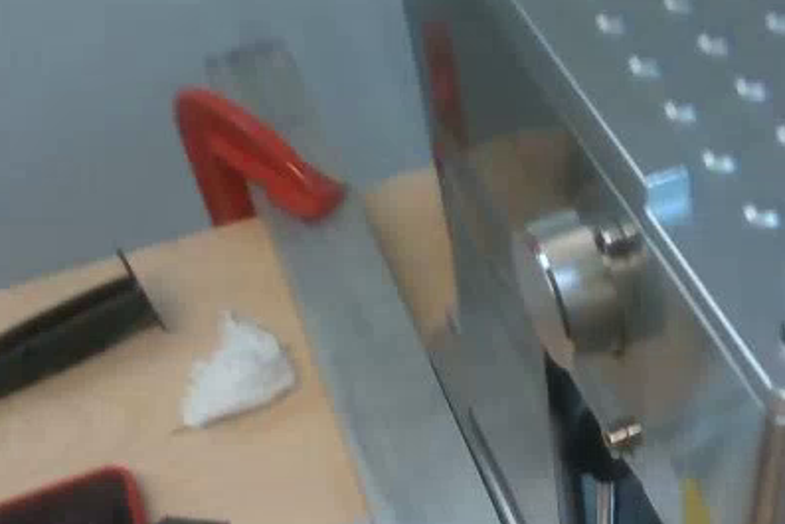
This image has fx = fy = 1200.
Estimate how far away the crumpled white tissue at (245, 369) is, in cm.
62.2
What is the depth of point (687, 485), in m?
0.281
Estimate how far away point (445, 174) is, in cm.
44.3
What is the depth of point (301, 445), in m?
0.614
